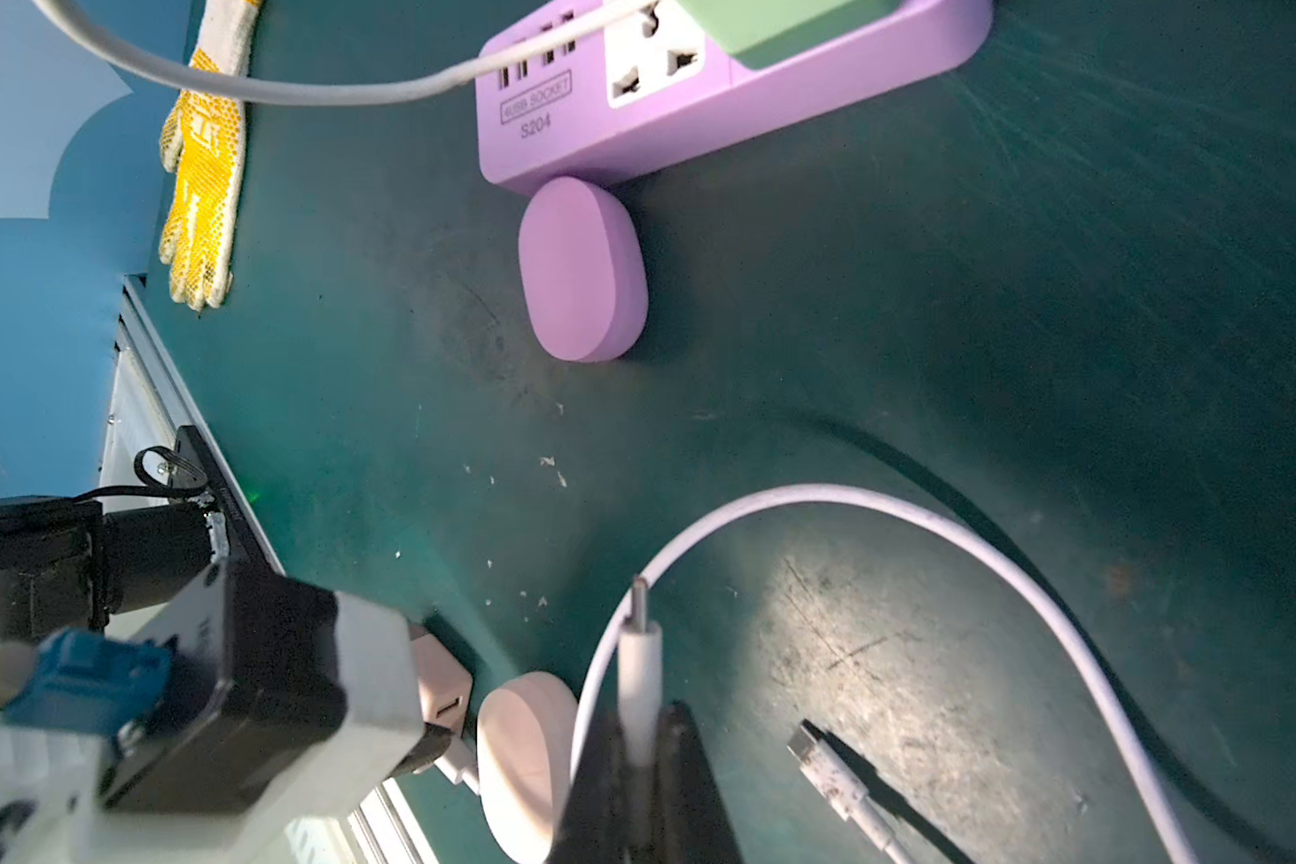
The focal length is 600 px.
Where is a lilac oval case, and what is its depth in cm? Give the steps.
Location: (583, 269)
Opposite edges: (521, 280), (643, 257)
Apparent size = sqrt((643 - 521)^2 + (280 - 257)^2) = 124 px
Actual size ≈ 4.5 cm
Distance from the camera = focal length * actual size / apparent size = 600 * 4.5 / 124 = 21.8 cm
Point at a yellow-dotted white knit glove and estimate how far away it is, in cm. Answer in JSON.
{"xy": [202, 149], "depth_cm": 44.2}
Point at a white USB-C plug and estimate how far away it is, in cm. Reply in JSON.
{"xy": [638, 674], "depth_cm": 9.1}
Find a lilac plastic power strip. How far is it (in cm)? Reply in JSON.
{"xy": [698, 94], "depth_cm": 16.7}
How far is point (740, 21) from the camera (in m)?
0.136
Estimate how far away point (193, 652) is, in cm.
13.7
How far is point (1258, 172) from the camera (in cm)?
12.0
